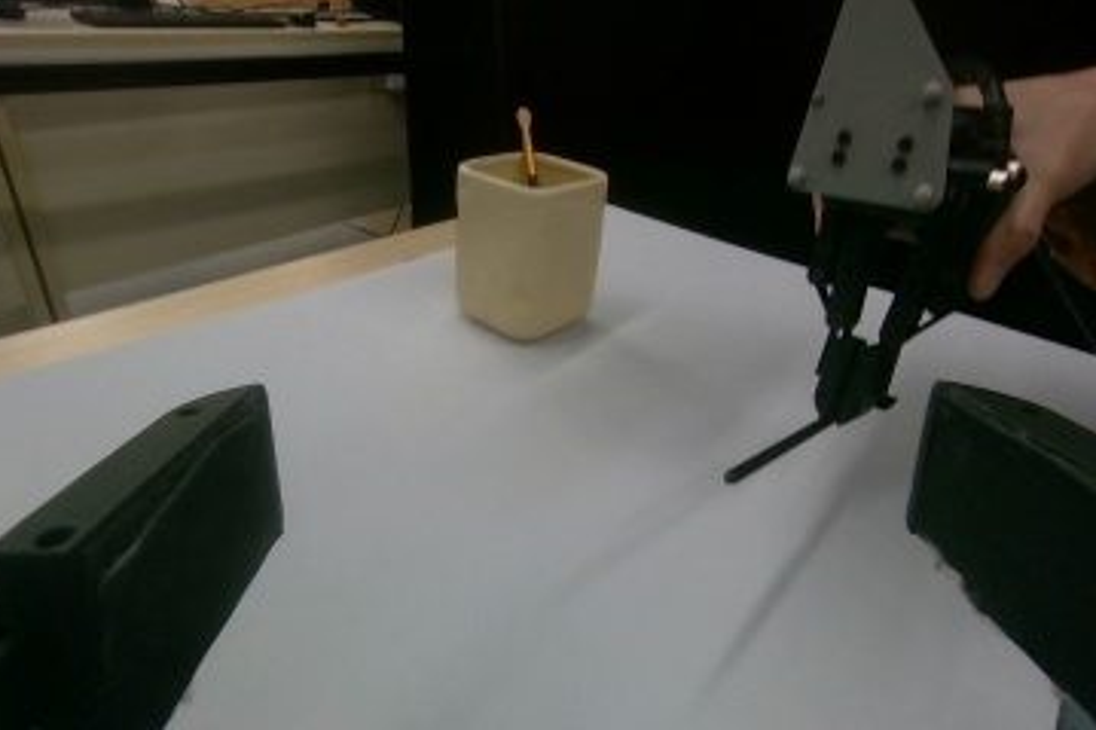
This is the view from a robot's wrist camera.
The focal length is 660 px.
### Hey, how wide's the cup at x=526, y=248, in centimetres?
9.8 centimetres

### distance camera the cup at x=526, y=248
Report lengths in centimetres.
42.1 centimetres

